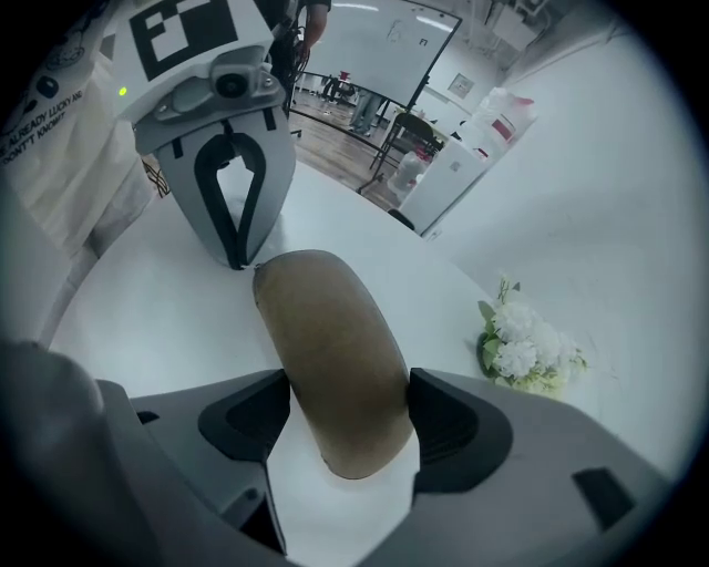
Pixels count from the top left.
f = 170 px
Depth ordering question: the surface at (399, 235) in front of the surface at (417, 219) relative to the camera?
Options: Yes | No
Yes
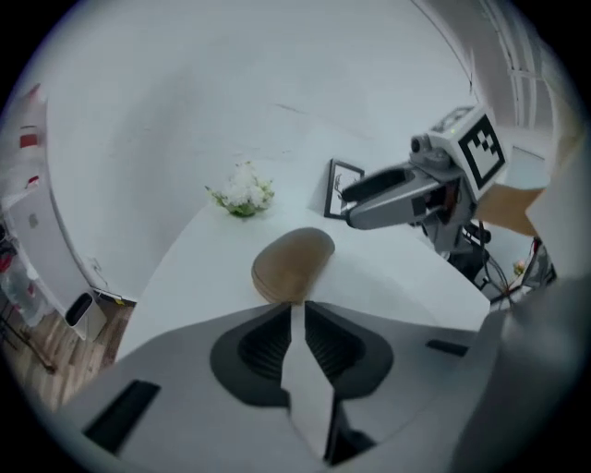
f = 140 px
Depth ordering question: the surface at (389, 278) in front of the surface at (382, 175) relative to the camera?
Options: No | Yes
No
